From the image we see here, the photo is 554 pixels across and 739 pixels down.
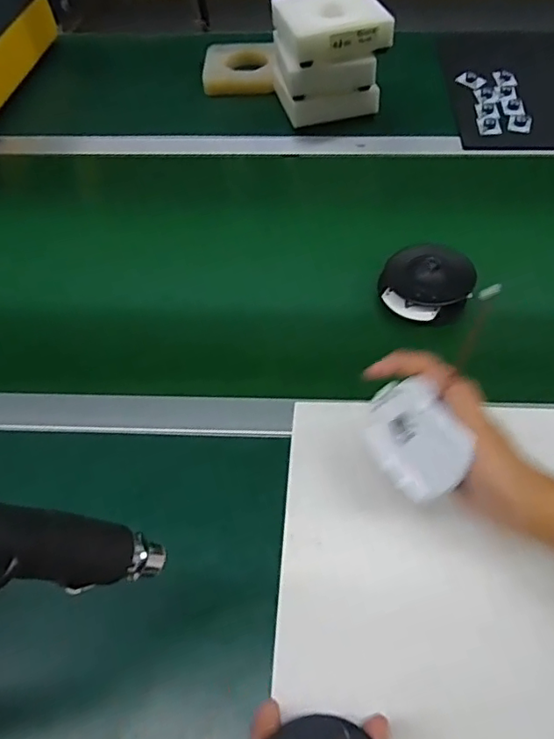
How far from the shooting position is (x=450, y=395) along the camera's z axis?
1.262 feet

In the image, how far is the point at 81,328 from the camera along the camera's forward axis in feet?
4.159

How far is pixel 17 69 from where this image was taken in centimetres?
90.1

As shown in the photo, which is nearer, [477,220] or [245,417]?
[245,417]

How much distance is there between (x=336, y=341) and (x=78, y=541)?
2.453 ft

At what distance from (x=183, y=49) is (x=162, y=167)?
8.73 inches

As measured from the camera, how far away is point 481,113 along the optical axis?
79.2 centimetres

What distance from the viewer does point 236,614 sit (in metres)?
0.470

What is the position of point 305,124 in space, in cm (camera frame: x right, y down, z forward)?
(4.2, -36.2, 80.0)

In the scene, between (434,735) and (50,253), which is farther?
(50,253)

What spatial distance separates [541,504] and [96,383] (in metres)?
1.081

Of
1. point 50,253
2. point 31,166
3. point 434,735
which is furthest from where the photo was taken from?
point 50,253

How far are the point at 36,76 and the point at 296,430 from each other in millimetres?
784

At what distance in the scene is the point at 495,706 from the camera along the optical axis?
0.458 meters

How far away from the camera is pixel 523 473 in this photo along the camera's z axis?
14.86 inches

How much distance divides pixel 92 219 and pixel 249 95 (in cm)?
43.6

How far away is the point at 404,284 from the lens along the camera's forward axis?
582mm

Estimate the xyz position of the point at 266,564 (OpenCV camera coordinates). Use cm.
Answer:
(-0.8, 15.9, 47.8)

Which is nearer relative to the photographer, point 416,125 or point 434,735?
point 434,735

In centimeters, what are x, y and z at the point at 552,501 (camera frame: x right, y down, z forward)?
(18.5, 8.8, 37.4)

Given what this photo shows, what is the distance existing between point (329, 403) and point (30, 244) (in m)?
0.853

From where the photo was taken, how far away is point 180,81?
952mm

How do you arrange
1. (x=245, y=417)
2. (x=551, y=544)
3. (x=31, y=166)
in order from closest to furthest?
1. (x=551, y=544)
2. (x=245, y=417)
3. (x=31, y=166)
